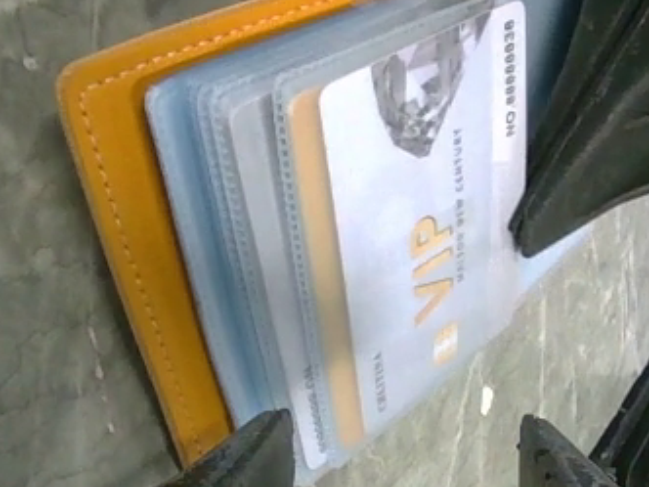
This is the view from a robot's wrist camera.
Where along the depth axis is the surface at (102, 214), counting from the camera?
~5.7 in

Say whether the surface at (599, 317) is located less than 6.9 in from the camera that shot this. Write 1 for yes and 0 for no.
0

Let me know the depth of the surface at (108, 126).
~5.5 in

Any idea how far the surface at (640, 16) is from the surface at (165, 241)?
~4.3 in

